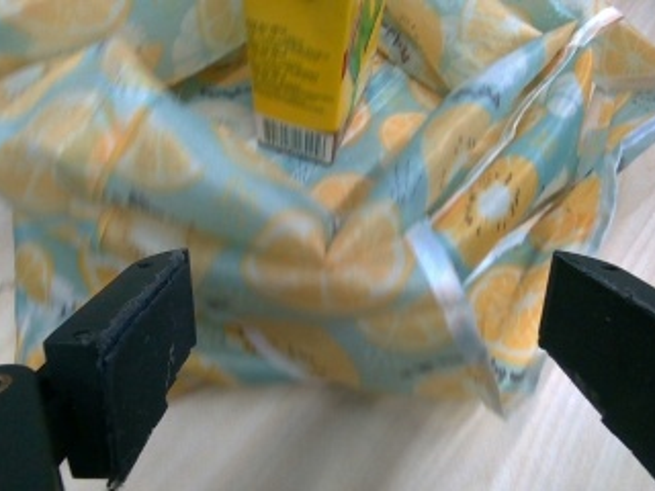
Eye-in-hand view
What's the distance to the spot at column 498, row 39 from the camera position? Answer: Approximately 8.4 inches.
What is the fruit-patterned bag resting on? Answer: a pale wooden surface
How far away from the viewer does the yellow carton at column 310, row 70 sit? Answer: Approximately 6.8 inches.
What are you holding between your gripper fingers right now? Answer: nothing, the jaws are open
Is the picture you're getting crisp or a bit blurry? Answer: It is a bit blurry, with soft detail across much of the image.
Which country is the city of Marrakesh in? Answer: Morocco
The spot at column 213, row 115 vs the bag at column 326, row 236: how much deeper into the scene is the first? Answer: Approximately 4.5 inches.
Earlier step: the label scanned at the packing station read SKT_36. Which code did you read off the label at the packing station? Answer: The label at the packing station read SKT_36.
